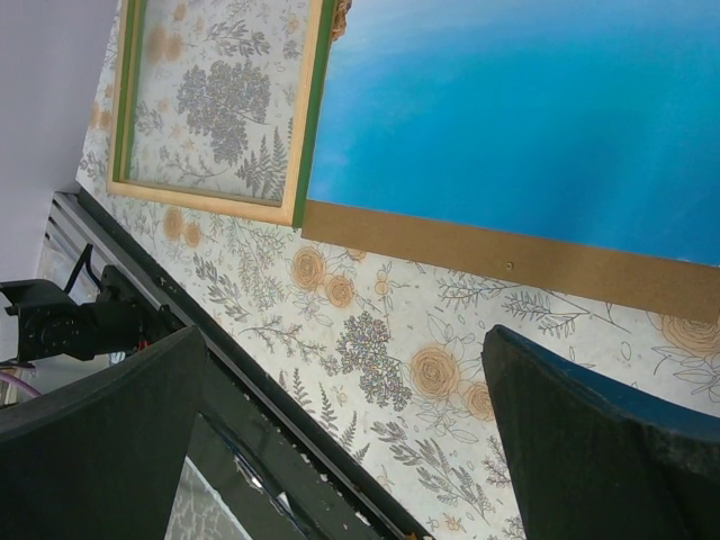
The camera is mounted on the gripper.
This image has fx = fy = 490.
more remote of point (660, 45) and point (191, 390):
point (660, 45)
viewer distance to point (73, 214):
27.8 inches
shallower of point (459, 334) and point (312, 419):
point (459, 334)
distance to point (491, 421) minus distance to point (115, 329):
-8.1 inches
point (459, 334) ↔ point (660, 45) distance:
8.3 inches
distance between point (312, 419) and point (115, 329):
10.6 inches
